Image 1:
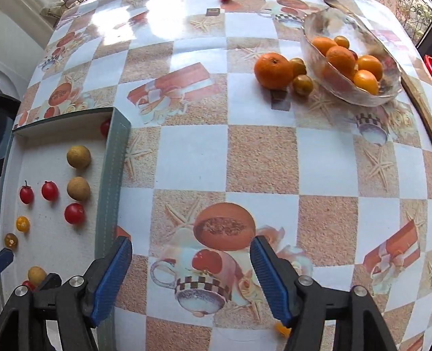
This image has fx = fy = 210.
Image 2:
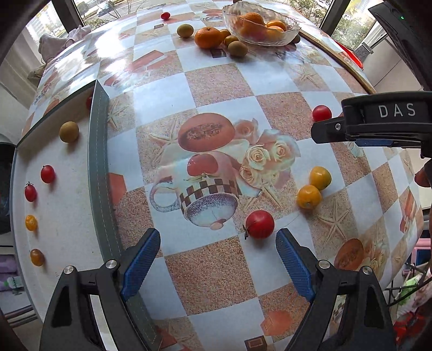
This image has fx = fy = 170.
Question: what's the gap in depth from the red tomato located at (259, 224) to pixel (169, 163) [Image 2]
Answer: roughly 1.0 inches

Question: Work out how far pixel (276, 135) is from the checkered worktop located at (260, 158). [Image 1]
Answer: roughly 1.1 inches

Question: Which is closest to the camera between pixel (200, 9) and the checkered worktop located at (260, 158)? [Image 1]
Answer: the checkered worktop located at (260, 158)

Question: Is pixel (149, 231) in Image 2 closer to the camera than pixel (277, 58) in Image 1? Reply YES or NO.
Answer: YES

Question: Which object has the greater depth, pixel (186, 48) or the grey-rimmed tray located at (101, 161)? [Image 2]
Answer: pixel (186, 48)

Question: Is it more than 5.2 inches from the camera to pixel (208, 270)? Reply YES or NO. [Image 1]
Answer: YES

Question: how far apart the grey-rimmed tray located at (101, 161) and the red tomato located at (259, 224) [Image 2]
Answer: roughly 5.8 inches

